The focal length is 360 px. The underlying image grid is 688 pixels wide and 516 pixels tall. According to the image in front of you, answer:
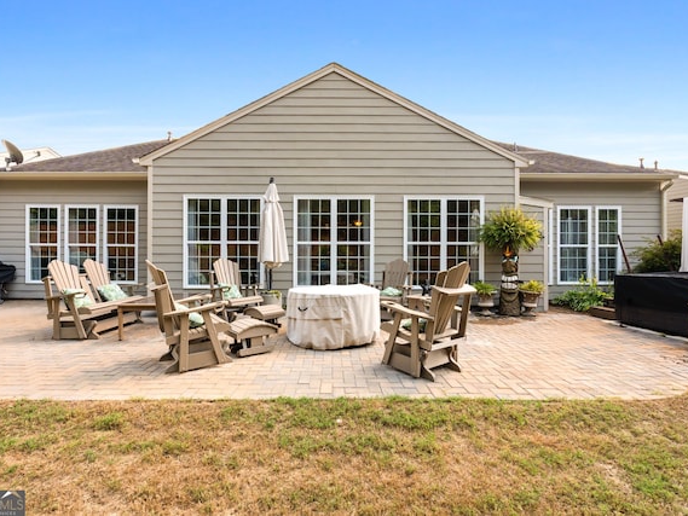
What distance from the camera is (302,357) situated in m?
4.48

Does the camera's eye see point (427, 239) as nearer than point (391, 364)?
No

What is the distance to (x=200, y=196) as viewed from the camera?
7714mm

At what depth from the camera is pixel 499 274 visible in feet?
26.2

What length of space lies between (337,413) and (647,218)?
33.7ft

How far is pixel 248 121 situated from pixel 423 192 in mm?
4079

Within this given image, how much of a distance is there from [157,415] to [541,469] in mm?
2663

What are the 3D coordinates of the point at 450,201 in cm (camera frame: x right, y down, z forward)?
(231, -124, 792)

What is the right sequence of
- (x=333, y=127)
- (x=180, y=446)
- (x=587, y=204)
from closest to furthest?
(x=180, y=446)
(x=333, y=127)
(x=587, y=204)

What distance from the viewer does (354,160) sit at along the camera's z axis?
7.79m

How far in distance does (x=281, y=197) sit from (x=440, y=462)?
21.1 ft

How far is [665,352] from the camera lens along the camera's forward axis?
4794 millimetres

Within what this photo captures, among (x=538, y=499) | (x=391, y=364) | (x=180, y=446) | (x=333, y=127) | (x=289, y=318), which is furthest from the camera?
(x=333, y=127)

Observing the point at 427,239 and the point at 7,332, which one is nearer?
the point at 7,332

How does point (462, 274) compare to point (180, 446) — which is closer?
point (180, 446)

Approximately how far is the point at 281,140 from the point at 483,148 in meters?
4.34

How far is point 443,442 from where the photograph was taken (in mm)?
2458

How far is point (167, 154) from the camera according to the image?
763cm

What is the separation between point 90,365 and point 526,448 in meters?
4.39

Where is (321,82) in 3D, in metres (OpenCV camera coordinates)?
(-0.50, -3.73, 7.66)

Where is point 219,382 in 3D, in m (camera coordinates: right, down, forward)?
(-1.22, 1.21, 3.49)

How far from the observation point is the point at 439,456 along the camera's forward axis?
2.30m

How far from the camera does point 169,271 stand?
25.2ft
